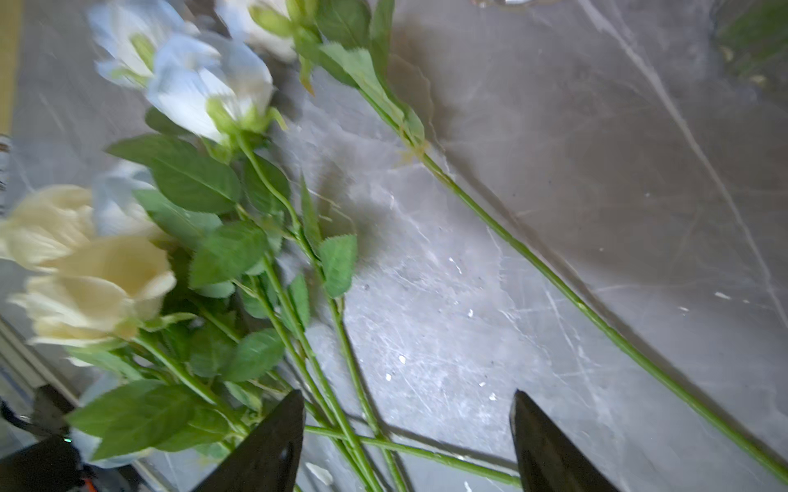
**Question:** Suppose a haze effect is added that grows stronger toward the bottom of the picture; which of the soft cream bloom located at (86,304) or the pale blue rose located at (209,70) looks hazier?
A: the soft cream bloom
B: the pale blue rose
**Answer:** A

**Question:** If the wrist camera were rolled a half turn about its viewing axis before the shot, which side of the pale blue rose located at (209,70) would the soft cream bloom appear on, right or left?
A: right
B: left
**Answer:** A

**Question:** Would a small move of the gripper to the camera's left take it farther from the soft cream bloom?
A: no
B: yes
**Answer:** A

